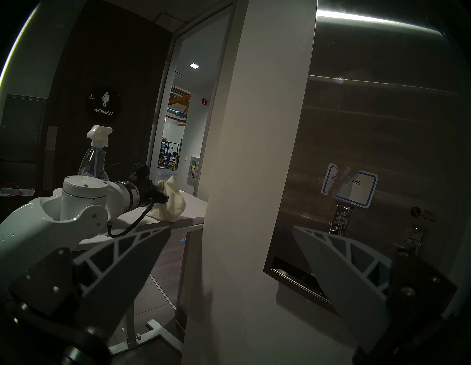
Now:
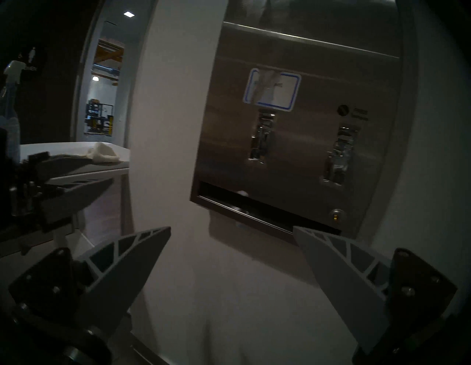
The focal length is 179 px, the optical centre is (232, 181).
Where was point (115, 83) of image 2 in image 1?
[180, 124]
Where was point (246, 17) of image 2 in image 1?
[323, 114]
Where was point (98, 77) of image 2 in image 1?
[166, 118]
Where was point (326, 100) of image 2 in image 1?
[400, 201]
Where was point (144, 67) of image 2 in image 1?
[223, 139]
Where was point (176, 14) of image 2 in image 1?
[251, 93]
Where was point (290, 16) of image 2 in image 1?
[367, 114]
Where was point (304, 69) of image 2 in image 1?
[381, 169]
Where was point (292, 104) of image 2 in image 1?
[368, 201]
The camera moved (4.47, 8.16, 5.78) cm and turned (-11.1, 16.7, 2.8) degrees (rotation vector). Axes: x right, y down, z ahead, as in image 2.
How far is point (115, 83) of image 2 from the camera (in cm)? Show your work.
Same point in image 1: (180, 124)
Lens distortion: too large to triangulate
Depth by eye ≈ 378.7 cm
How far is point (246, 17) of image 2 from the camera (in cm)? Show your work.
Same point in image 1: (323, 114)
Lens distortion: too large to triangulate
Depth by eye ≈ 26.2 cm
